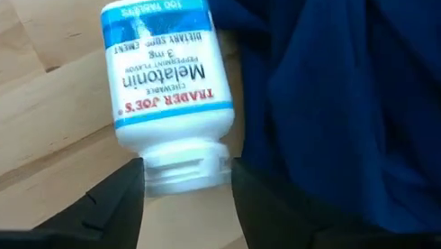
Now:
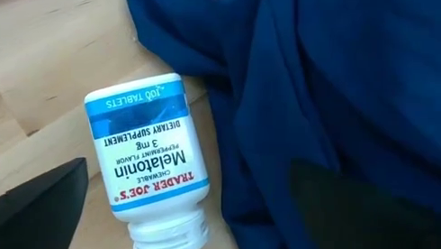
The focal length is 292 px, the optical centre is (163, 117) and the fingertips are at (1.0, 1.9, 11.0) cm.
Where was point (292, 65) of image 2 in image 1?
[355, 16]
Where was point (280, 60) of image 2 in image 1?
[342, 10]
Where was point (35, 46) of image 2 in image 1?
out of view
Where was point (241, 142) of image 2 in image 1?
[273, 100]
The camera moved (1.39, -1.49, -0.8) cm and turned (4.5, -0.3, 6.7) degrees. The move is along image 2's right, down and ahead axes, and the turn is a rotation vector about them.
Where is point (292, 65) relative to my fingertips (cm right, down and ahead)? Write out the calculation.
Match in image 1: (355, 16)
Lens distortion: small
Without the rotation = (355, 16) rotated by (-4.5, 0.3, -6.7) degrees = (341, 20)
Parallax in x = 341 - 292 = 49 px
Pixels from centre = 341 - 163 = 178 px
Depth = (focal length * move right - pixels from centre * move ahead) / parallax = (292 * 1.39 - 178 * (-0.8)) / 49 = (405.88 - (-142.4)) / 49 = 548.28 / 49 = 11.2 cm
Right of the camera = (x - centre x) * depth / focal length = (292 - 163) * 11.2 / 292 = 4.9 cm
Down from the camera = (y - centre y) * depth / focal length = (65 - 117) * 11.2 / 292 = -2.0 cm
From the fingertips = (right, down, depth) - fingertips = (4.9, -2.0, 11.2) - (1.0, 1.9, 11.0) = (3.9, -3.9, 0.2) cm
Between the fingers? no
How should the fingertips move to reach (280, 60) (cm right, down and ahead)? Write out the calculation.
Match in image 1: (342, 10)
Lens distortion: small
Without the rotation = (342, 10) rotated by (-4.5, 0.3, -6.7) degrees = (327, 15)
Parallax in x = 327 - 280 = 47 px
Pixels from centre = 327 - 163 = 164 px
Depth = (focal length * move right - pixels from centre * move ahead) / parallax = (292 * 1.39 - 164 * (-0.8)) / 47 = (405.88 - (-131.2)) / 47 = 537.08 / 47 = 11.4 cm
Right of the camera = (x - centre x) * depth / focal length = (280 - 163) * 11.4 / 292 = 4.6 cm
Down from the camera = (y - centre y) * depth / focal length = (60 - 117) * 11.4 / 292 = -2.2 cm
From the fingertips = (right, down, depth) - fingertips = (4.6, -2.2, 11.4) - (1.0, 1.9, 11.0) = (3.6, -4.1, 0.4) cm
Between the fingers? no
